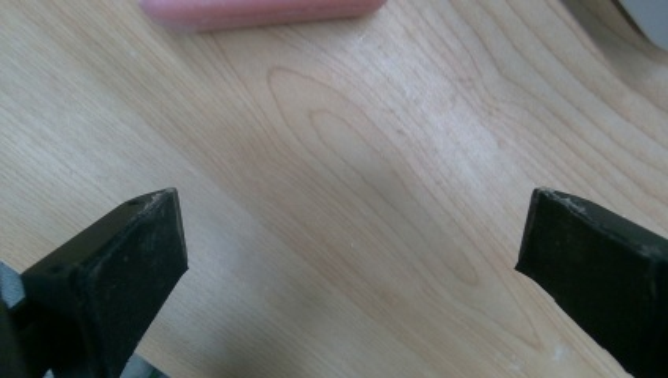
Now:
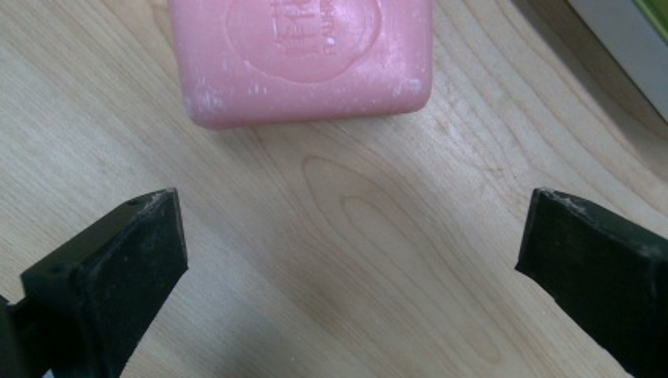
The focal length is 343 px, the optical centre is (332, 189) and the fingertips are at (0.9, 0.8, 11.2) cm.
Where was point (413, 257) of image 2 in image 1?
[386, 174]
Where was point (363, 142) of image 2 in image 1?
[328, 51]
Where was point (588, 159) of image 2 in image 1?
[559, 68]
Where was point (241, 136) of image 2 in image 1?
[202, 47]
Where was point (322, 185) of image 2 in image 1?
[288, 97]
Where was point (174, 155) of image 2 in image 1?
[131, 68]
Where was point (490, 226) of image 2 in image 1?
[464, 140]
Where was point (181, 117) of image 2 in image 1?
[136, 25]
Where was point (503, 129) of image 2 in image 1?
[472, 36]
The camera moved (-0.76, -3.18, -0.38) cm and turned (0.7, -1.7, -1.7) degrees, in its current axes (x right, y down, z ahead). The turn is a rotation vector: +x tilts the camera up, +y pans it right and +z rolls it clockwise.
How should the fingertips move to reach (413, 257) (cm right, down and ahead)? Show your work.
In image 1: (386, 174)
Lens distortion: small
Without the rotation = (386, 174) rotated by (-0.7, 1.7, 1.7) degrees = (397, 180)
Parallax in y = 180 − 257 = -77 px
Pixels from centre = 180 − 189 = -9 px
Depth = (focal length × move down − pixels from centre × move ahead) ÷ parallax = (343 × (-3.18) − (-9) × (-0.38)) ÷ (-77) = (-1090.74 − 3.42) ÷ (-77) = -1094.16 ÷ (-77) = 14.2 cm
Right of the camera = (x − centre x) × depth ÷ focal length = (413 − 332) × 14.2 ÷ 343 = 3.4 cm
Down from the camera = (y − centre y) × depth ÷ focal length = (257 − 189) × 14.2 ÷ 343 = 2.8 cm
Offset = (right, down, depth) − fingertips = (3.4, 2.8, 14.2) − (0.9, 0.8, 11.2) = (2.5, 2.0, 3.0) cm
Between the fingers? no
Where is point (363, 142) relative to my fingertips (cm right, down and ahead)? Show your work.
In image 1: (328, 51)
Lens distortion: small
Without the rotation = (328, 51) rotated by (-0.7, 1.7, 1.7) degrees = (342, 56)
Parallax in y = 56 − 142 = -86 px
Pixels from centre = 56 − 189 = -133 px
Depth = (focal length × move down − pixels from centre × move ahead) ÷ parallax = (343 × (-3.18) − (-133) × (-0.38)) ÷ (-86) = (-1090.74 − 50.54) ÷ (-86) = -1141.28 ÷ (-86) = 13.3 cm
Right of the camera = (x − centre x) × depth ÷ focal length = (363 − 332) × 13.3 ÷ 343 = 1.2 cm
Down from the camera = (y − centre y) × depth ÷ focal length = (142 − 189) × 13.3 ÷ 343 = -1.8 cm
Offset = (right, down, depth) − fingertips = (1.2, -1.8, 13.3) − (0.9, 0.8, 11.2) = (0.3, -2.6, 2.1) cm
Between the fingers? no
